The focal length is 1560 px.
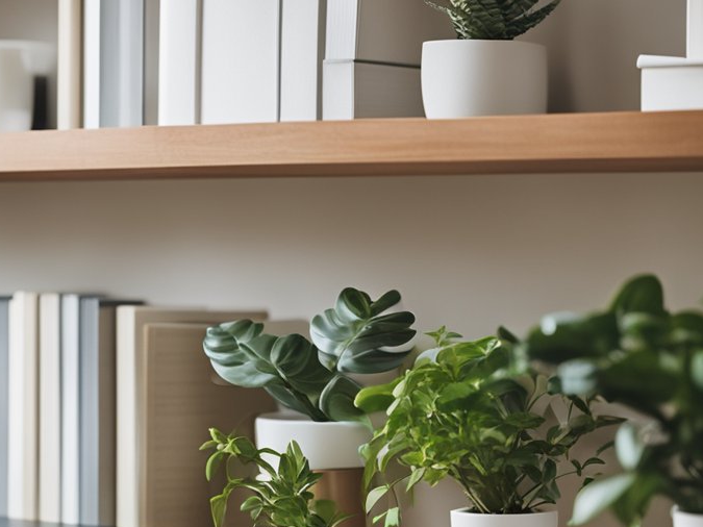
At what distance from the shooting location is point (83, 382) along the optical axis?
183 centimetres

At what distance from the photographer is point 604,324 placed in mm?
1257

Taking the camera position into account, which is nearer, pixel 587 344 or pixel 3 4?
pixel 587 344

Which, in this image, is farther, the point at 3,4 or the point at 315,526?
the point at 3,4

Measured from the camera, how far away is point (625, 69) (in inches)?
66.9

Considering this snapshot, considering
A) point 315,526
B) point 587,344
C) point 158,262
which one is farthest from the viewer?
point 158,262

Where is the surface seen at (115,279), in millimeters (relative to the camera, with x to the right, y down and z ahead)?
(-305, 21, 1997)

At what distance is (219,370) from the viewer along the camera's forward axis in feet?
5.52

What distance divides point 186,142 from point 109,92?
0.18 m

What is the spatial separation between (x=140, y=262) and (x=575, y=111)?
597 mm

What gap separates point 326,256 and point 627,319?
25.9 inches

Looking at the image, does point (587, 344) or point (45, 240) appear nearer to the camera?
point (587, 344)

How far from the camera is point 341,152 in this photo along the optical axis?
153 centimetres

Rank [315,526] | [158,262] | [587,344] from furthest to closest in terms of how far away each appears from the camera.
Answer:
[158,262] → [315,526] → [587,344]

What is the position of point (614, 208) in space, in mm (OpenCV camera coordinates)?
(285, -59, 1709)

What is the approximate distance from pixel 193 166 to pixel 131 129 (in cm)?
9

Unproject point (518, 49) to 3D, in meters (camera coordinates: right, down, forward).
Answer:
(0.16, -0.21, 1.55)

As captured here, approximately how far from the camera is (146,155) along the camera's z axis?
1637 mm

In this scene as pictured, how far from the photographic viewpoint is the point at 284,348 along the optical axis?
1.65 meters

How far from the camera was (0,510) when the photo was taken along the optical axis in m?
1.91

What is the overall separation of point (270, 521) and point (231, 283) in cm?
39

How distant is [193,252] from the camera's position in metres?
1.95

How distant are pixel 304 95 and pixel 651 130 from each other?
1.29 ft
